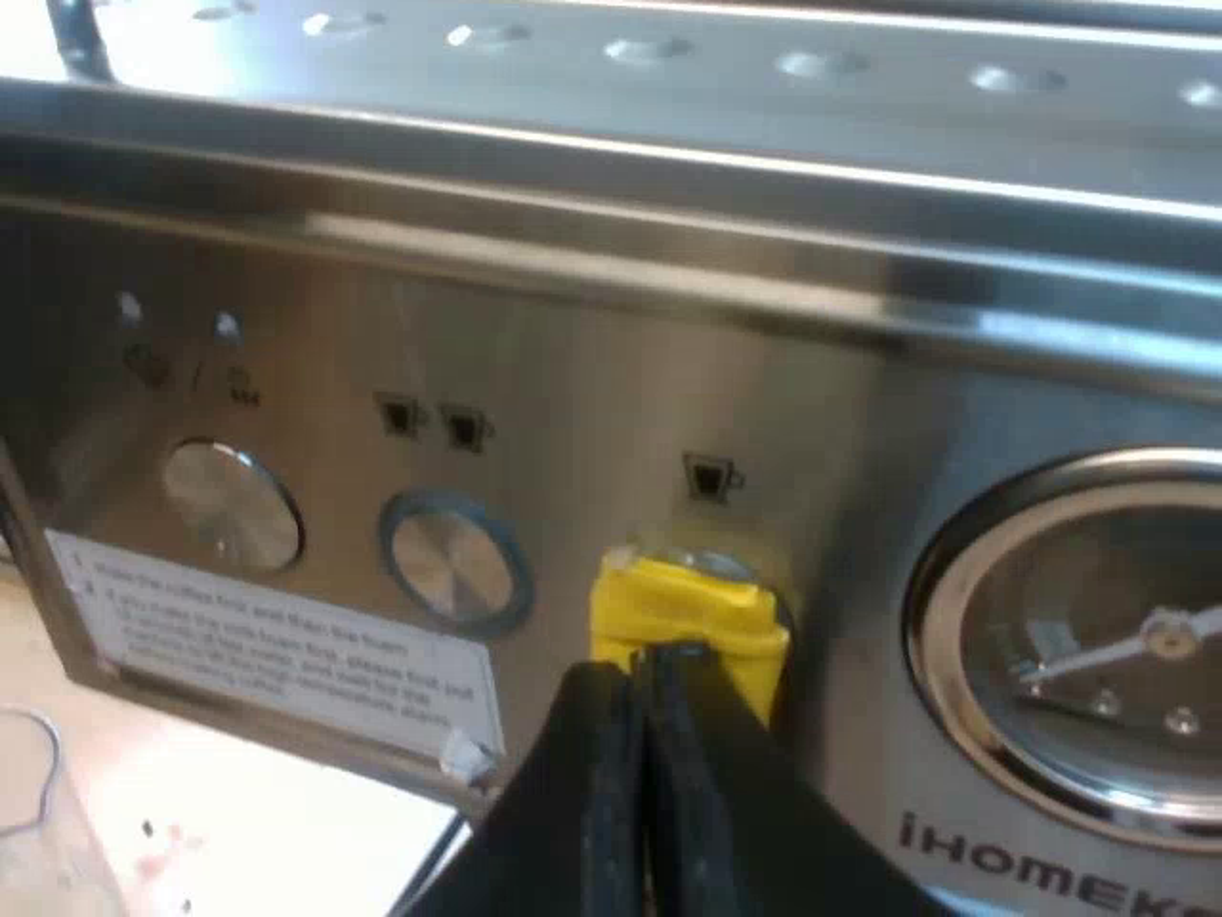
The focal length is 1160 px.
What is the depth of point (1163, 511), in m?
0.108
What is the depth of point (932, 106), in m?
0.117
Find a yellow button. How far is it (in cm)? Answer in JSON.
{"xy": [688, 604], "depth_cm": 12.8}
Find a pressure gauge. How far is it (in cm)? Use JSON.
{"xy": [1089, 639], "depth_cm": 12.0}
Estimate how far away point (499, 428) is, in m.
0.128
